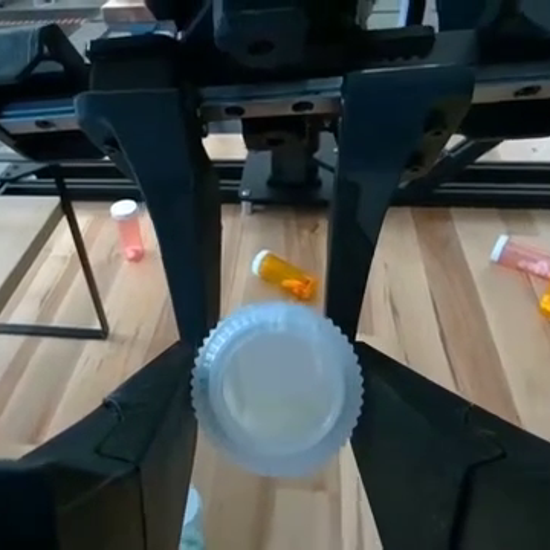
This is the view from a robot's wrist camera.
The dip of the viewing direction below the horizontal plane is 41 degrees.
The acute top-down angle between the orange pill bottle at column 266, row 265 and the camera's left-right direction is 34 degrees.
